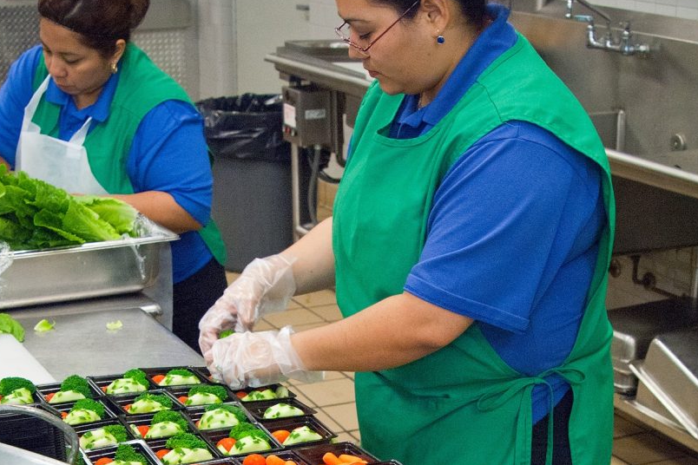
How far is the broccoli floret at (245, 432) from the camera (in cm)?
148.5
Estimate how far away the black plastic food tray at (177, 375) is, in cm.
177.1
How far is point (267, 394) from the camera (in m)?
1.687
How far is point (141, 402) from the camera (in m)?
1.618
